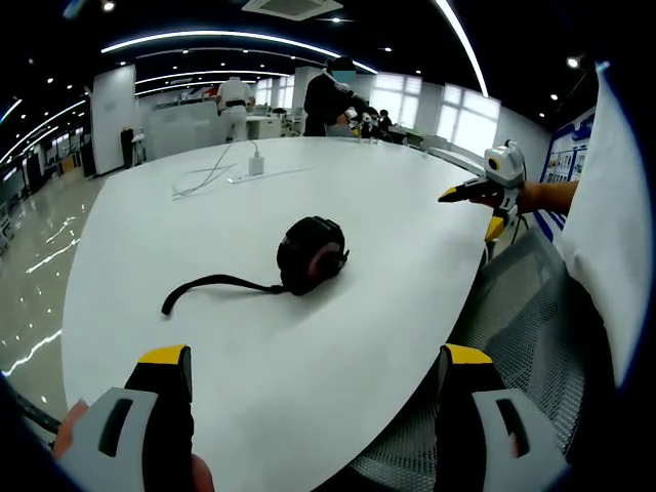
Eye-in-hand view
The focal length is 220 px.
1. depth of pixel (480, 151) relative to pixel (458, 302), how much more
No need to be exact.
3.6 meters.
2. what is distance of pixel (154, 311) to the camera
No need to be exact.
0.2 meters.
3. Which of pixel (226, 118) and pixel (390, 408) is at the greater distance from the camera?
Pixel (226, 118).
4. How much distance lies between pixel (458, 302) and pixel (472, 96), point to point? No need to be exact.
6.0 meters.
